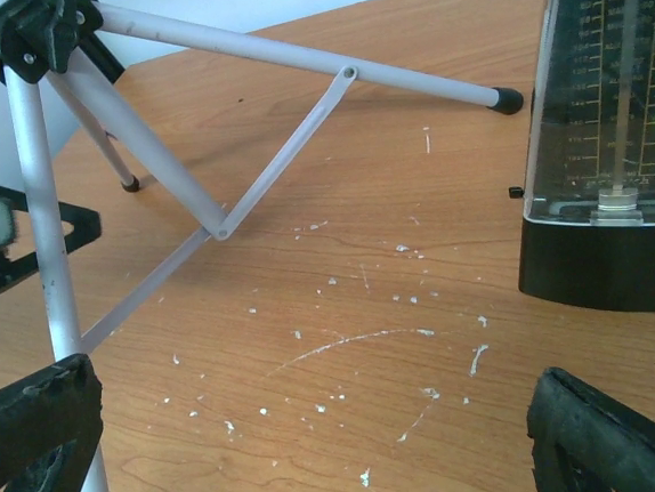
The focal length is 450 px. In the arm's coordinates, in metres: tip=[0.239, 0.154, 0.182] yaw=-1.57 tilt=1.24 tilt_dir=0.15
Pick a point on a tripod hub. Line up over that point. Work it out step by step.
Tripod hub: pixel (39, 24)
Spot straight below the gripper: below the picture
Error right in the picture ≈ -0.116 m
Error up in the picture ≈ 0.165 m
Picture right, in the arm's axes = (cos(yaw), sin(yaw)) = (cos(-1.57), sin(-1.57)) = (0.001, -1.000)
Picture up, in the arm's axes = (-sin(yaw), cos(yaw)) = (1.000, 0.001)
Move = error right × picture right + error up × picture up = -0.116 × (0.001, -1.000) + 0.165 × (1.000, 0.001) = (0.165, 0.116) m
Target = tip + move = (0.239, 0.154) + (0.165, 0.116) = (0.404, 0.270) m
Length of the move = √(0.165² + 0.116²) = 0.202 m
Lined up before the move (within 0.02 m)? 0.202 ≥ 0.02, so no
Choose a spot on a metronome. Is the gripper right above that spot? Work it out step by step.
Metronome: pixel (603, 184)
Spot straight below the gripper: below the picture
Error right in the picture ≈ 0.097 m
Error up in the picture ≈ 0.105 m
Picture right, in the arm's axes = (cos(yaw), sin(yaw)) = (cos(-1.57), sin(-1.57)) = (0.001, -1.000)
Picture up, in the arm's axes = (-sin(yaw), cos(yaw)) = (1.000, 0.001)
Move = error right × picture right + error up × picture up = 0.097 × (0.001, -1.000) + 0.105 × (1.000, 0.001) = (0.105, -0.097) m
Target = tip + move = (0.239, 0.154) + (0.105, -0.097) = (0.344, 0.057) m
Length of the move = √(0.105² + (-0.097)²) = 0.143 m
Lined up (within 0.02 m)? 0.143 ≥ 0.02, so no
